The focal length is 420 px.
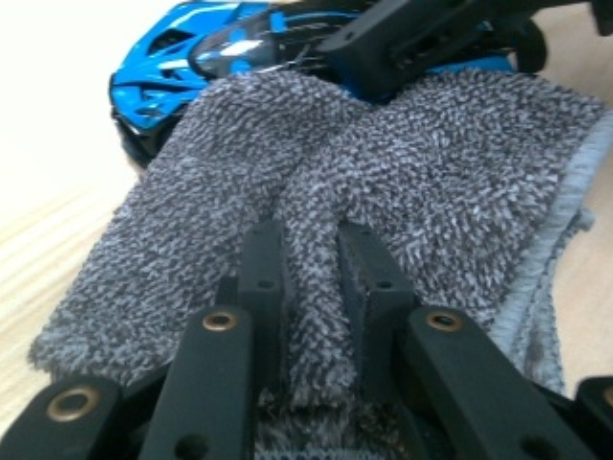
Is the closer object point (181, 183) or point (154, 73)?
point (181, 183)

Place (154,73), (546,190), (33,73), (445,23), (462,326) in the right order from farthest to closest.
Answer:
(33,73) > (154,73) > (445,23) > (546,190) > (462,326)

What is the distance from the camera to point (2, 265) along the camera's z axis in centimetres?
12.1

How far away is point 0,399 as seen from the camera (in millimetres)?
102

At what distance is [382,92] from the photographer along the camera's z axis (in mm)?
120

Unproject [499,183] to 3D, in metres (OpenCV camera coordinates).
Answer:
(0.040, -0.010, 0.092)

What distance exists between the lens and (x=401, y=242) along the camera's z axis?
8.9cm

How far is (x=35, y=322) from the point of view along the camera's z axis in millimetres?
113

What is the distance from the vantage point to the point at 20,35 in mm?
179

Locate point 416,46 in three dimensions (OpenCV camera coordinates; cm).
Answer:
(3.0, -5.0, 11.7)

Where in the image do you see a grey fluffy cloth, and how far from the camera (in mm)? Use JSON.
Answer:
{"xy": [437, 163], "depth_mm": 96}

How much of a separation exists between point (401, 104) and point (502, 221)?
0.138ft

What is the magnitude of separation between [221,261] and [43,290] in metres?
0.070

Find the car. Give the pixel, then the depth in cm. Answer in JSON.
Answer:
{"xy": [169, 66], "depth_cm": 14.3}

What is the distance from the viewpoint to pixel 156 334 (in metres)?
0.078

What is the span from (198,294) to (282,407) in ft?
0.090

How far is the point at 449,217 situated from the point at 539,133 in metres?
0.029

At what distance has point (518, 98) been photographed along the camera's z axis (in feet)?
0.329

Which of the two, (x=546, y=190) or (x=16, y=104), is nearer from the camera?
(x=546, y=190)
